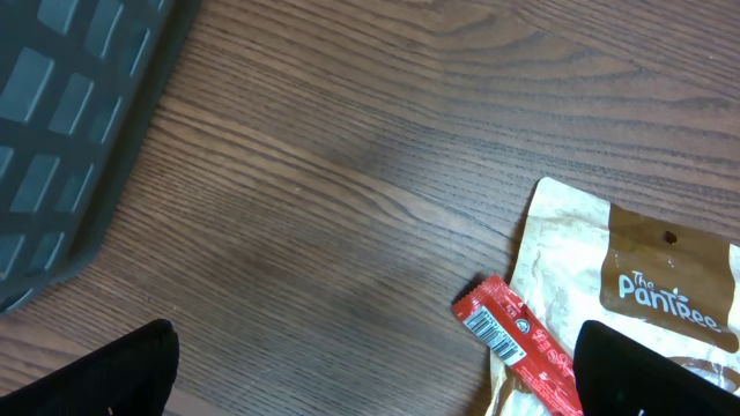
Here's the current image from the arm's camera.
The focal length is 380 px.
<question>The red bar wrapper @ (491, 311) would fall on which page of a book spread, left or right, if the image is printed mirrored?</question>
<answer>left</answer>
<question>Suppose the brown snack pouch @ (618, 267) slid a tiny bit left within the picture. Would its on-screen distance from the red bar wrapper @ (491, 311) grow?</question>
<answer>no</answer>
